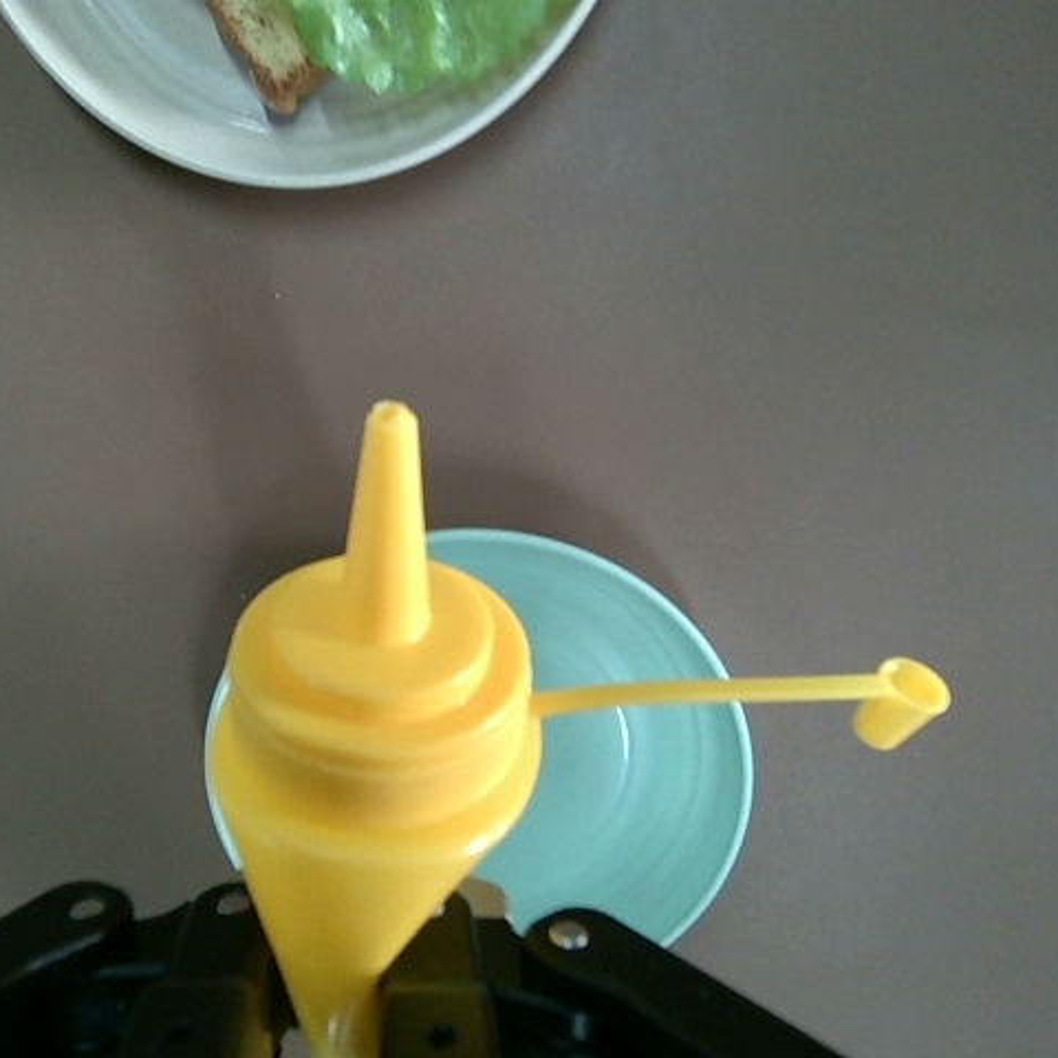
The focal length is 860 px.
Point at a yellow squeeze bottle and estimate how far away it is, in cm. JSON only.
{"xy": [378, 737], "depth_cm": 9.3}
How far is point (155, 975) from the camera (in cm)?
10.2
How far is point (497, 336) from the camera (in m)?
0.289
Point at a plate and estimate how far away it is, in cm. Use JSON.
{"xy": [148, 65], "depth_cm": 26.6}
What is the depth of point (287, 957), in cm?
10.2
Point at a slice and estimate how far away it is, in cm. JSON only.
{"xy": [265, 49], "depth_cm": 24.9}
